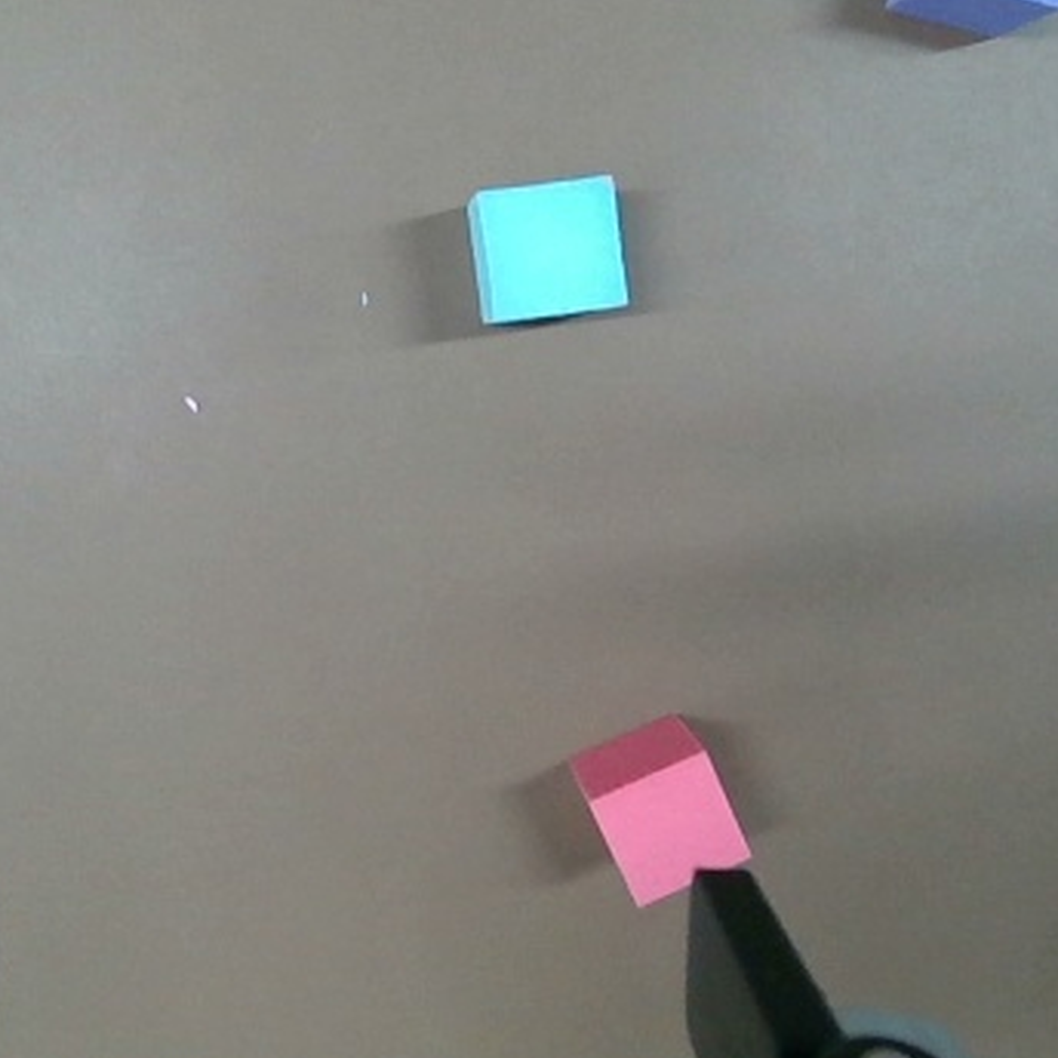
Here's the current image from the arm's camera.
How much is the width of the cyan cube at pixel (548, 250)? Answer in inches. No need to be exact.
3 inches
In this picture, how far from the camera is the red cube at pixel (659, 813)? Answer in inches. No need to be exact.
22 inches
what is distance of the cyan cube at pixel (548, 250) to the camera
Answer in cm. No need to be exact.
53 centimeters
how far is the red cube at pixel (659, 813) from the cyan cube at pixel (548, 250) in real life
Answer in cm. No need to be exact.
27 centimeters
